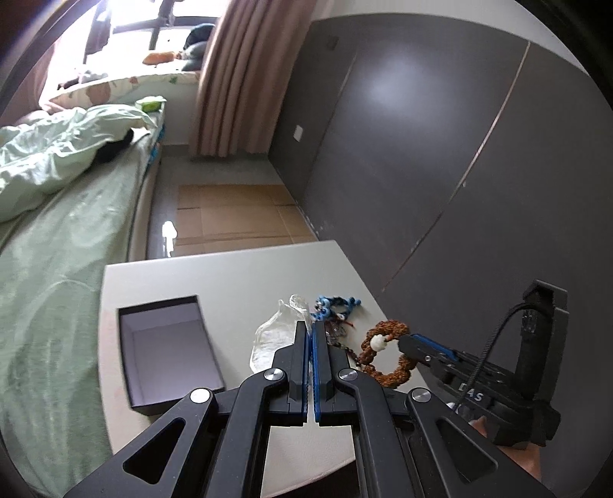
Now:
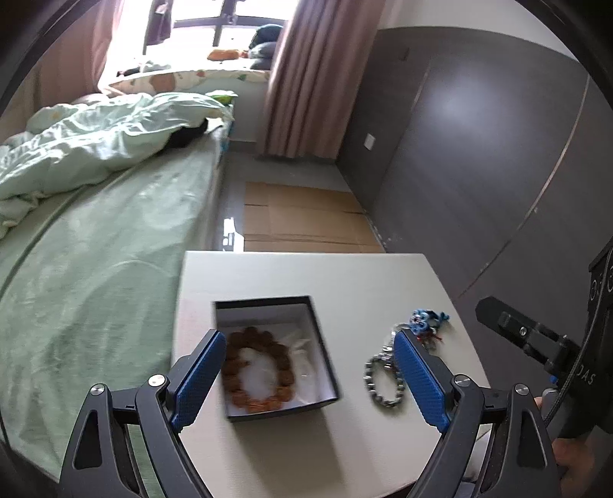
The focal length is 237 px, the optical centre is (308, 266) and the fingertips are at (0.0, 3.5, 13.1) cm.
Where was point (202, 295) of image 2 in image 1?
[119, 304]
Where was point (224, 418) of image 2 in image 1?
[130, 409]
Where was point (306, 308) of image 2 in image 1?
[196, 306]
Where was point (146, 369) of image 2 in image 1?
[80, 376]
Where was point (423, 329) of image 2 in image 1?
[326, 316]
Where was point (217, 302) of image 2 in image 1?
[120, 309]
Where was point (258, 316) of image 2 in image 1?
[160, 317]
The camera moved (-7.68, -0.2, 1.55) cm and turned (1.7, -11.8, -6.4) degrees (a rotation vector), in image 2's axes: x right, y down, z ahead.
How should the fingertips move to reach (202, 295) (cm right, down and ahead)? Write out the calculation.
In image 1: (119, 304)
Lens distortion: too large to triangulate
Depth by eye ≈ 27.9 cm
Right of the camera ≈ -13.4 cm
Down from the camera ≈ 3.7 cm
From the fingertips = (right, down, depth) - fingertips = (-13.4, 3.7, 27.9) - (0.0, 3.5, 13.1) = (-13.4, 0.2, 14.8) cm
Is that point where the fingertips would close? no
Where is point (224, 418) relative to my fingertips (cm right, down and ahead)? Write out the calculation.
In image 1: (130, 409)
Lens distortion: too large to triangulate
Depth by eye ≈ 18.9 cm
Right of the camera ≈ -8.3 cm
Down from the camera ≈ 15.2 cm
From the fingertips = (right, down, depth) - fingertips = (-8.3, 15.2, 18.9) - (0.0, 3.5, 13.1) = (-8.3, 11.7, 5.8) cm
Is that point where the fingertips would close? no
